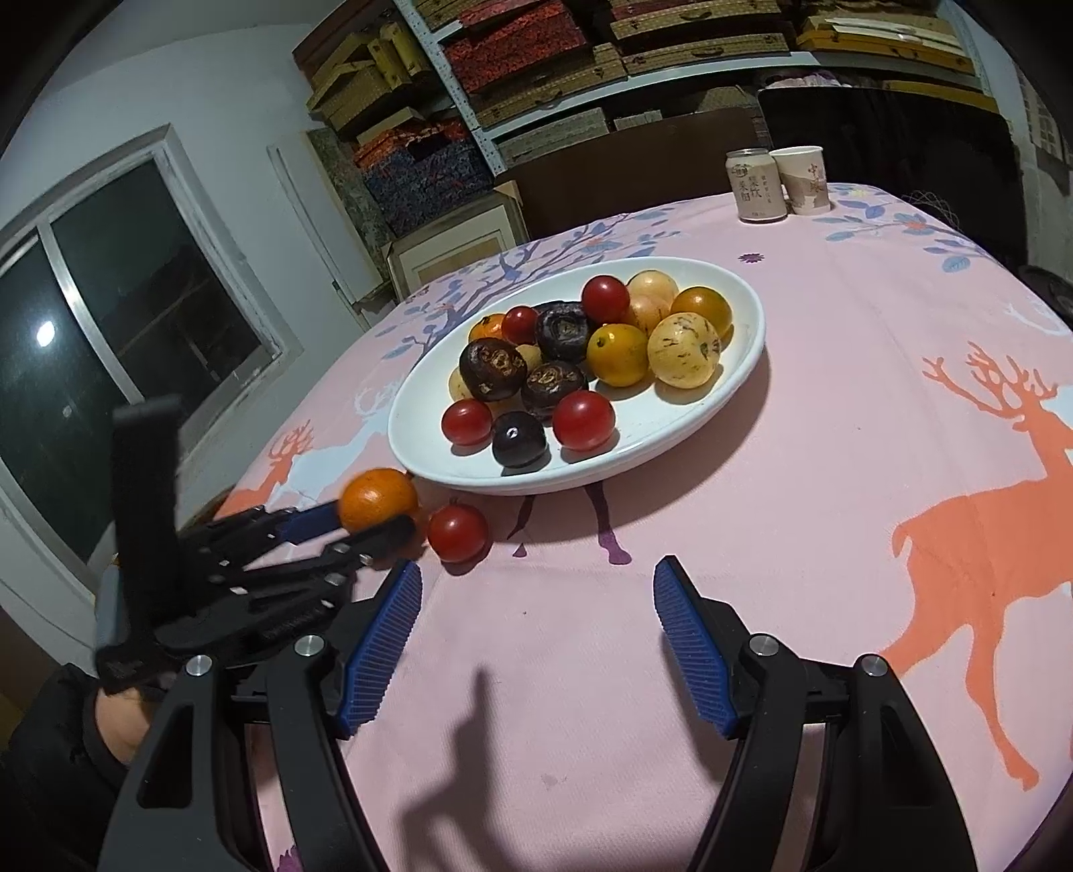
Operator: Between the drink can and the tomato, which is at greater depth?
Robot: The drink can.
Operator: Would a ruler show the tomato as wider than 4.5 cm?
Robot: No.
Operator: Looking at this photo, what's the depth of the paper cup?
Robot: 32.8 cm.
